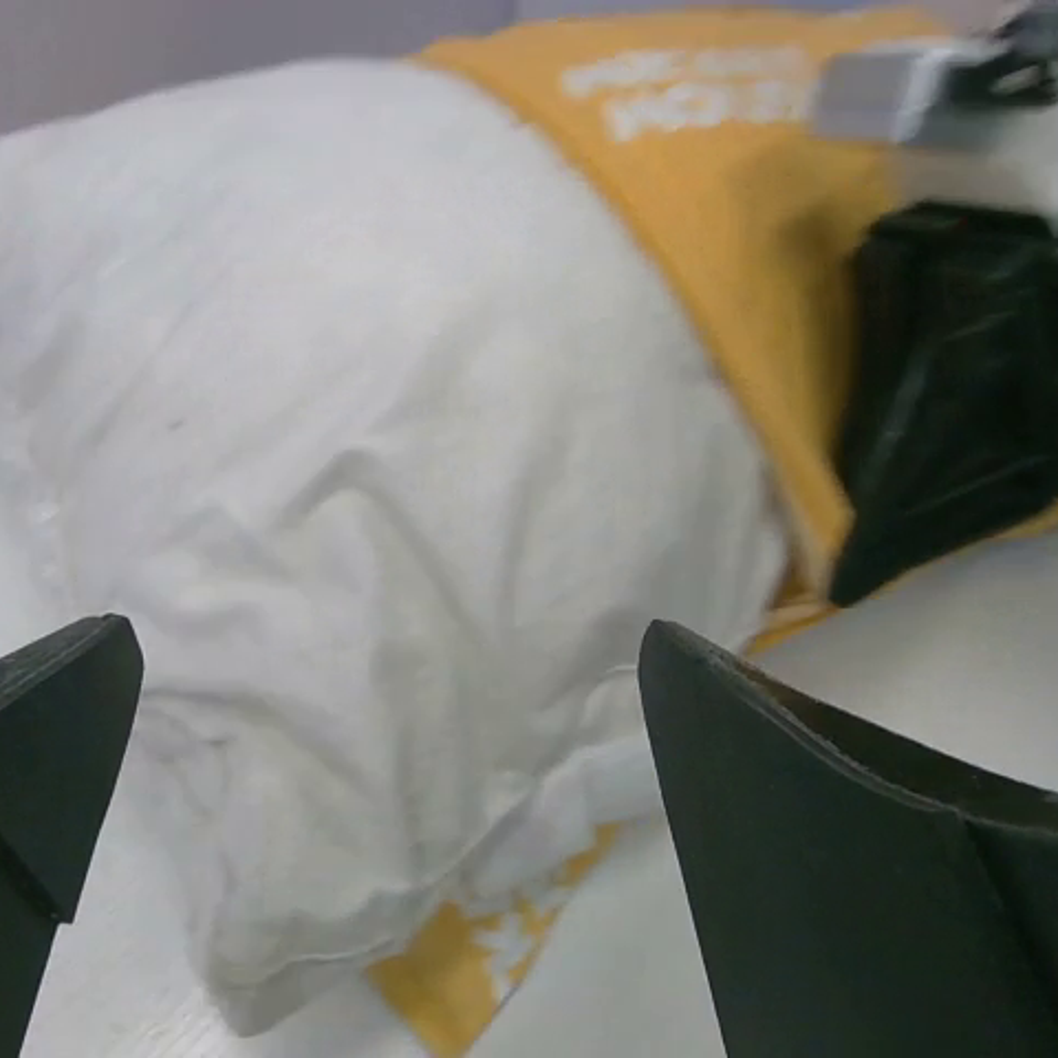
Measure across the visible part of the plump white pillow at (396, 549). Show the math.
Actual size ≈ 32.5 cm
Endpoints: (165, 93), (555, 862)
Size in pixels = √((555 - 165)² + (862 - 93)²) = 862 px
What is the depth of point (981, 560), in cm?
53.1
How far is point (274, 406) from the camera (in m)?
0.244
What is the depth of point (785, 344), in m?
0.295
